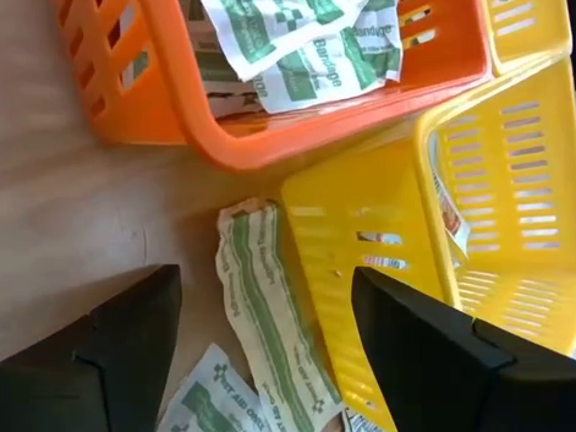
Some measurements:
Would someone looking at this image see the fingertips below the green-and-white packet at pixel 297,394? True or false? false
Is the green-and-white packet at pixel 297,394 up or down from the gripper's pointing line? down
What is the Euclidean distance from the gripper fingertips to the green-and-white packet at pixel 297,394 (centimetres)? 4.7cm
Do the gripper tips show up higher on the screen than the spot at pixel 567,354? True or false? true
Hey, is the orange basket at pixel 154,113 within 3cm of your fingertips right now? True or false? false
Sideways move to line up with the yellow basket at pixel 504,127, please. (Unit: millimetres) right: 122mm
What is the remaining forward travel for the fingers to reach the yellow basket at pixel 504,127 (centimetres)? 9.7cm
